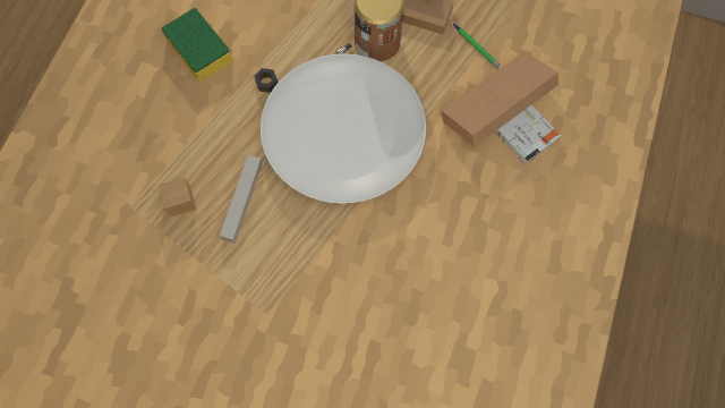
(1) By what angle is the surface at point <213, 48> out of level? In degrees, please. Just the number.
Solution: 0
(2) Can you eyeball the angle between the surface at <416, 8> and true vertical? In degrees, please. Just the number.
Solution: 90
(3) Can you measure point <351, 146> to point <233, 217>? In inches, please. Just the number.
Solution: 8.2
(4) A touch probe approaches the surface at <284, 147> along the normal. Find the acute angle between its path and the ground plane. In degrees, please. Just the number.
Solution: 67
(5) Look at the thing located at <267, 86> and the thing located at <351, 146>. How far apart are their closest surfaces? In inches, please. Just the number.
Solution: 0.6
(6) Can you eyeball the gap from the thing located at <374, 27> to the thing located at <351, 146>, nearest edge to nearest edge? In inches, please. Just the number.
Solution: 0.4
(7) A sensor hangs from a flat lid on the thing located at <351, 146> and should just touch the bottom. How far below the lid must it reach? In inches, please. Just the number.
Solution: 1.0
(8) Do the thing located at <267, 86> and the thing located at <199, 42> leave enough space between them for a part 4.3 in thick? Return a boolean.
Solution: false
